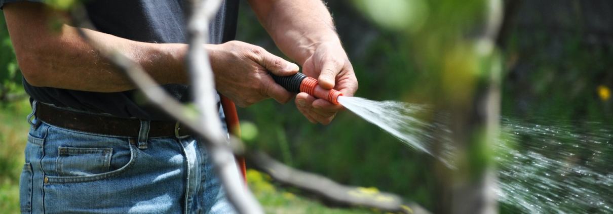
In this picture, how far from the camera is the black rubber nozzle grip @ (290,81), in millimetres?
Around 1380 millimetres.
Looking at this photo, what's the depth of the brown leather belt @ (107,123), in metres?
Around 1.369 metres.
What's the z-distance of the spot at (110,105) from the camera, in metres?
Around 1.356 metres.
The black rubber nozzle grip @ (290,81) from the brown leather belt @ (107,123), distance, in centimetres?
Around 30.8 centimetres.
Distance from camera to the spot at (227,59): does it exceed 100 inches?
No.
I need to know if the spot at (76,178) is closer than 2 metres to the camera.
Yes.
